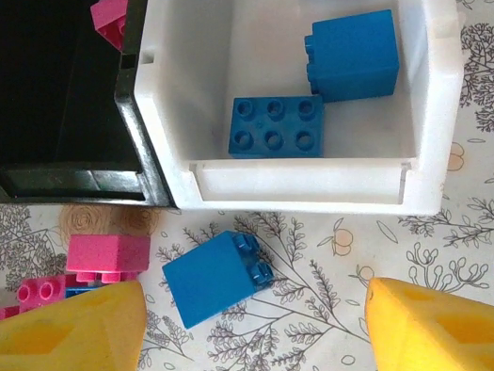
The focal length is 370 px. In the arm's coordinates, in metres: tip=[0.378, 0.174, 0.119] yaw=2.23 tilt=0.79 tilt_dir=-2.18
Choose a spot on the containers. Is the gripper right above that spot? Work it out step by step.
Containers: at (437, 74)
Where the gripper would land: (312, 286)
Offset right in the picture: about 0.056 m
Offset up in the picture: about 0.068 m
Picture right, in the arm's axes = (cos(yaw), sin(yaw)) = (cos(2.23), sin(2.23)) = (-0.612, 0.790)
Picture up, in the arm's axes = (-sin(yaw), cos(yaw)) = (-0.790, -0.612)
Move = offset right * picture right + offset up * picture up = 0.056 * (-0.612, 0.790) + 0.068 * (-0.790, -0.612) = (-0.088, 0.003) m
Goal = tip + move = (0.378, 0.174) + (-0.088, 0.003) = (0.290, 0.177) m
Length of the move = sqrt((-0.088)^2 + 0.003^2) = 0.088 m
Lined up (within 0.02 m)? 0.088 >= 0.02, so no
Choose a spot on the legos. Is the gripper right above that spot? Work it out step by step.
Legos: at (276, 126)
Where the gripper would land: (312, 286)
Offset right in the picture: about -0.011 m
Offset up in the picture: about 0.079 m
Picture right, in the arm's axes = (cos(yaw), sin(yaw)) = (cos(2.23), sin(2.23)) = (-0.612, 0.790)
Picture up, in the arm's axes = (-sin(yaw), cos(yaw)) = (-0.790, -0.612)
Move = offset right * picture right + offset up * picture up = -0.011 * (-0.612, 0.790) + 0.079 * (-0.790, -0.612) = (-0.056, -0.057) m
Goal = tip + move = (0.378, 0.174) + (-0.056, -0.057) = (0.322, 0.117) m
Length of the move = sqrt((-0.056)^2 + (-0.057)^2) = 0.080 m
Lined up (within 0.02 m)? 0.080 >= 0.02, so no
